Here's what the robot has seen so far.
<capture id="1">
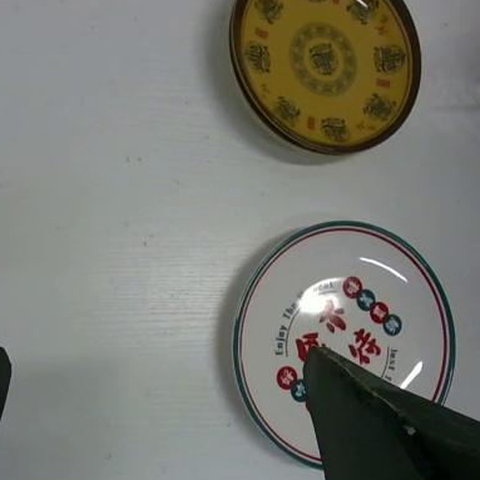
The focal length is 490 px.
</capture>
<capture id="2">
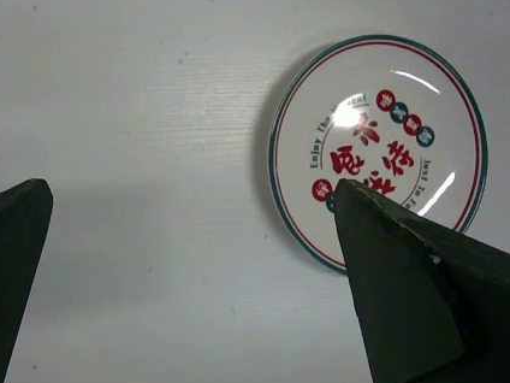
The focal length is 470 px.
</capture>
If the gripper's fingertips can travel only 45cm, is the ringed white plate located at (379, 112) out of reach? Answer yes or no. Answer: no
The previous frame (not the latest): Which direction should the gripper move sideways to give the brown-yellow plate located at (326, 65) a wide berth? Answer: left
